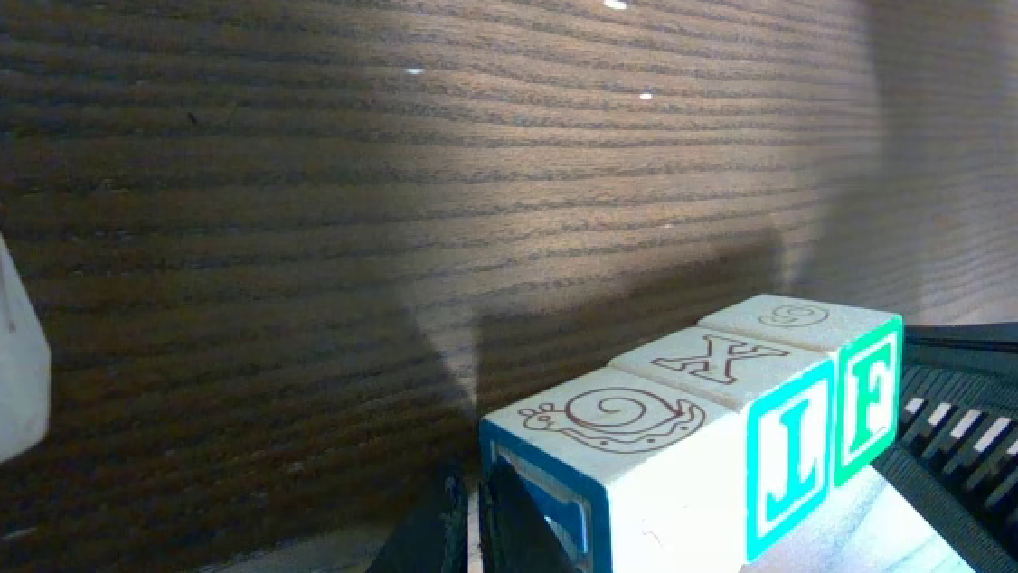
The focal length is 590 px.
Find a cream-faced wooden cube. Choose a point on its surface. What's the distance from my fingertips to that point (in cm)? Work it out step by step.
Where the fingertips would meet: pixel (469, 491), depth ≈ 9.5 cm
Cream-faced wooden cube: pixel (856, 335), depth ≈ 11.1 cm
Ahead = object depth - fingertip depth = 11.1 - 9.5 = 1.6 cm
Right of the fingertips ≈ 7.3 cm
Down from the fingertips ≈ -2.4 cm
Total distance = √(ahead² + right² + down²) = √(1.6² + 7.3² + (-2.4)²) = 7.8 cm
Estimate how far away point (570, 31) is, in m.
0.100
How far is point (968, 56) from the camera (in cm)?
20.4
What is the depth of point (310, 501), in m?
0.084
